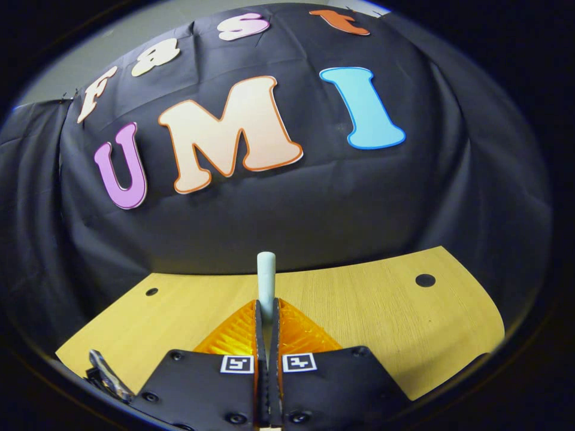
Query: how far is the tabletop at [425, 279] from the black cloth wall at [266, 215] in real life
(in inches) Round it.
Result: 17 inches
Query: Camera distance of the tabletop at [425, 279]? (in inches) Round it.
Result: 13 inches
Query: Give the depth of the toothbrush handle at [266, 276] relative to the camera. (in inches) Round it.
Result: 5 inches
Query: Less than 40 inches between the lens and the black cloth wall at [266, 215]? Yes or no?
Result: Yes
